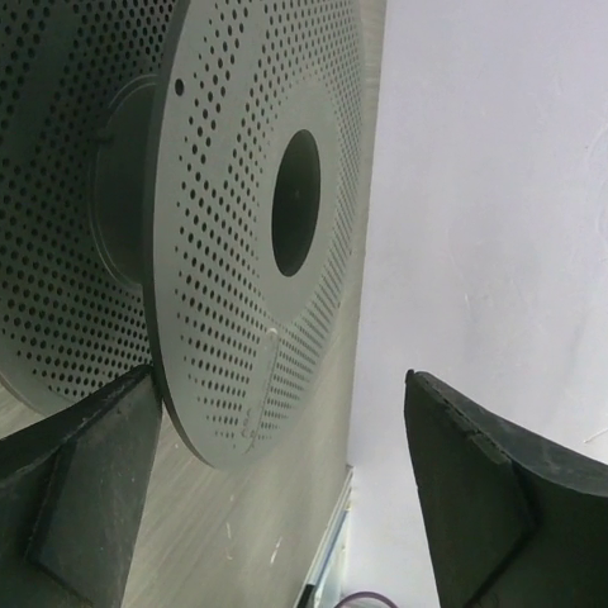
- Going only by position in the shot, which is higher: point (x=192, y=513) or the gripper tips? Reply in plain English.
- The gripper tips are higher in the shot.
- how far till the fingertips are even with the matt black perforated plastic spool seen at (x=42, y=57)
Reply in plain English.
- Roughly 7.0 centimetres.
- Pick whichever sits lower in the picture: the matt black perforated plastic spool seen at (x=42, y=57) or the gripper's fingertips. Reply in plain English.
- The gripper's fingertips are lower in the picture.
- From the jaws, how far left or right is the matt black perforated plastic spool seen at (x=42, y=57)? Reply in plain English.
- Something like 6.7 centimetres to the left.
